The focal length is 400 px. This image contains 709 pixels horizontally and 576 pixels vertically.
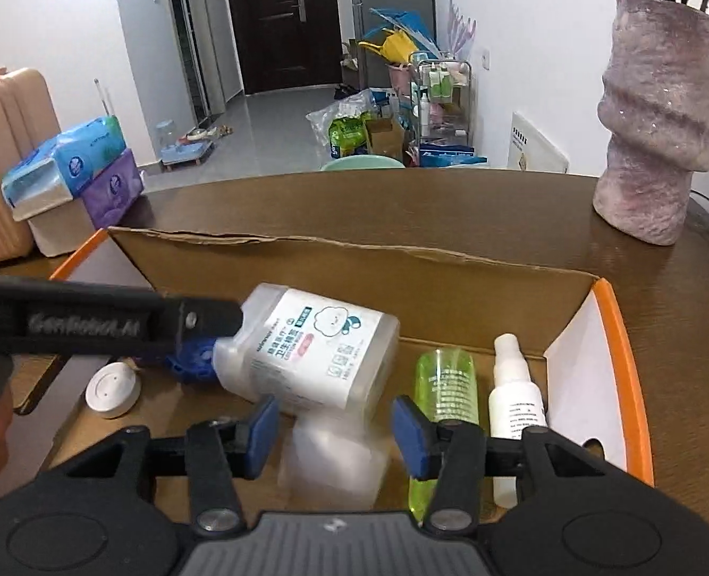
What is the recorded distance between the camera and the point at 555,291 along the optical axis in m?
0.188

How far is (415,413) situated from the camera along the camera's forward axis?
0.358ft

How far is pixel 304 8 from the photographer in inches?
138.42

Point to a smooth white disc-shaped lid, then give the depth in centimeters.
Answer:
[112, 390], 20.9 centimeters

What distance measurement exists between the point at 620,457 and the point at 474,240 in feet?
0.768

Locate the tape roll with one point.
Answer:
(330, 464)

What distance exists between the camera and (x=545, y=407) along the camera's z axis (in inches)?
7.50

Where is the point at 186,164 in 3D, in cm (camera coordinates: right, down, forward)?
(-122.6, -92.7, 263.2)

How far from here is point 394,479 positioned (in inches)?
6.75

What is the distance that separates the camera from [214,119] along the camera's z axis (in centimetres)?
346.1

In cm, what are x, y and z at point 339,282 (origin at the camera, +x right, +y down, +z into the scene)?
(-0.9, -0.3, 22.3)

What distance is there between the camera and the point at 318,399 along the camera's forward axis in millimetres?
175

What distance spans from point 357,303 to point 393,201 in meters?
0.182

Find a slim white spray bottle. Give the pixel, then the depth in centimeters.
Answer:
(516, 395), 17.8 centimeters

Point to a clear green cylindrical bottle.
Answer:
(445, 379)

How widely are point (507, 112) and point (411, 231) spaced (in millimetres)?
1177

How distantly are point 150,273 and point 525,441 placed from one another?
0.266m

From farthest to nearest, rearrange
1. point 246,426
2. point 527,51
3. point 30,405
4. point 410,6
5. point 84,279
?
point 410,6 → point 527,51 → point 84,279 → point 30,405 → point 246,426

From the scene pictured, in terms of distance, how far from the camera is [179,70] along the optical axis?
2.686 meters

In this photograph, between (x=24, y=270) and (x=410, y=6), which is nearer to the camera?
(x=24, y=270)

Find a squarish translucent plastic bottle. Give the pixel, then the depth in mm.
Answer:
[314, 347], 186 mm

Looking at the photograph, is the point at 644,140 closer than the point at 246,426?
No
